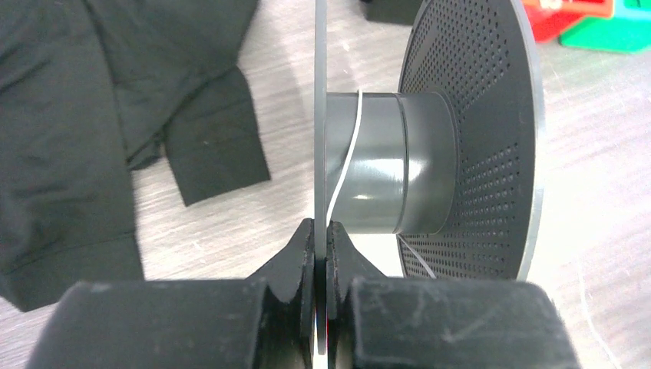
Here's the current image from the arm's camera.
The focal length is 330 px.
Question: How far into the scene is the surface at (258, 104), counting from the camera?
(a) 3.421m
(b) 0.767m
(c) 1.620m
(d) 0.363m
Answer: d

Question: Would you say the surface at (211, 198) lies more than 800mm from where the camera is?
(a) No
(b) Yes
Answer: a

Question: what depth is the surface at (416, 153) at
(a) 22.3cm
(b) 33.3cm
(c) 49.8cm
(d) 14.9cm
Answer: d

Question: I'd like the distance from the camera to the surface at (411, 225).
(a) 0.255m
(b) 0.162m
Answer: b

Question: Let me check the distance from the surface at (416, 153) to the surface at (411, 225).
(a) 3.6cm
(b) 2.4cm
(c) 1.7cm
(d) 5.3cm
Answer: a

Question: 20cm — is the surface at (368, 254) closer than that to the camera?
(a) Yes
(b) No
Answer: b

